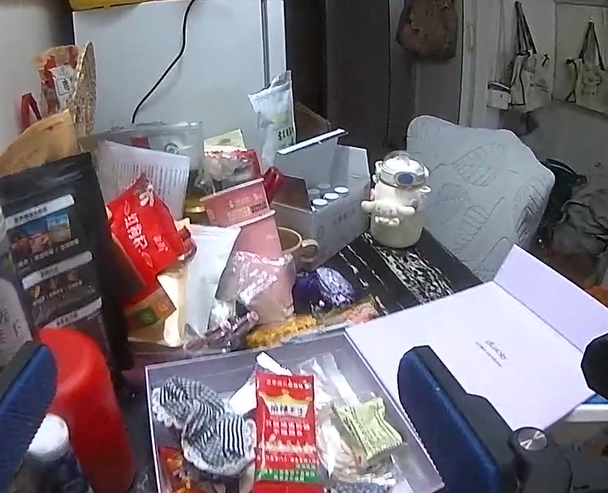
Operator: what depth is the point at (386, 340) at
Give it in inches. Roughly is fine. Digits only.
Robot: 19
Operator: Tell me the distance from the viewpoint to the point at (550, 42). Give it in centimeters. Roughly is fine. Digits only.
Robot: 193
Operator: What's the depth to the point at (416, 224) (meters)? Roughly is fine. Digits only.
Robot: 0.76
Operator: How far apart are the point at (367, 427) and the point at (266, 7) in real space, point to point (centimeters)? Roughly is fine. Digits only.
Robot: 94
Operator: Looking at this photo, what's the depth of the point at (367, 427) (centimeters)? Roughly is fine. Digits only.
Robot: 38
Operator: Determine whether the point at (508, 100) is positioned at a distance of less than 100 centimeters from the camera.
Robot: no
